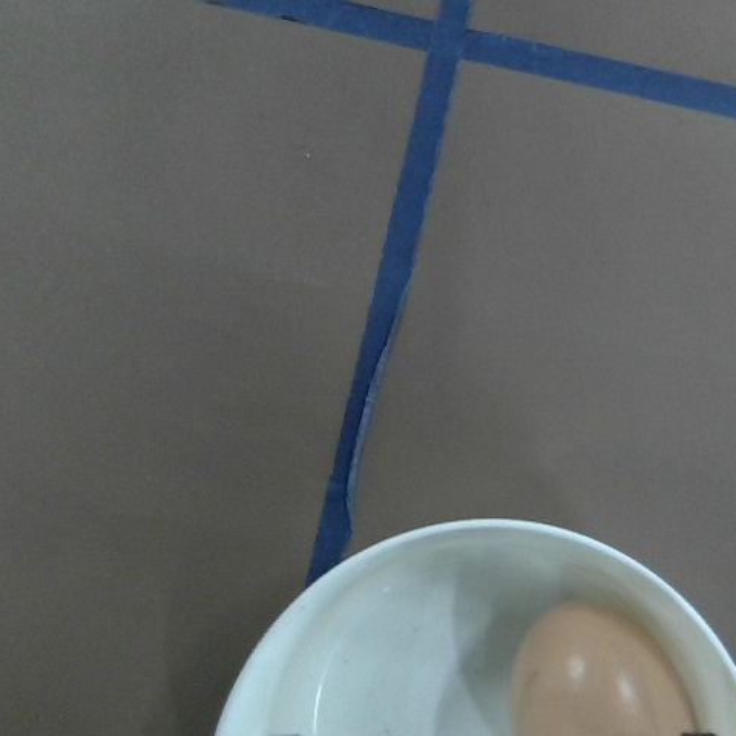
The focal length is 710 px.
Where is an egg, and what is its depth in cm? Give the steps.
Position in the image: (600, 678)
Edges: (514, 669), (673, 669)
Span in pixels = 673 − 514 = 159 px
Actual span ≈ 3.8 cm
Depth = focal length × actual span / span in pixels = 710 × 3.8 / 159 = 17.0 cm
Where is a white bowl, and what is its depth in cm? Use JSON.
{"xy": [477, 529], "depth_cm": 15.8}
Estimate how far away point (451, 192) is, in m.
0.211
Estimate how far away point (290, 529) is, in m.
0.201
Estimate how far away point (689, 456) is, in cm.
20.6
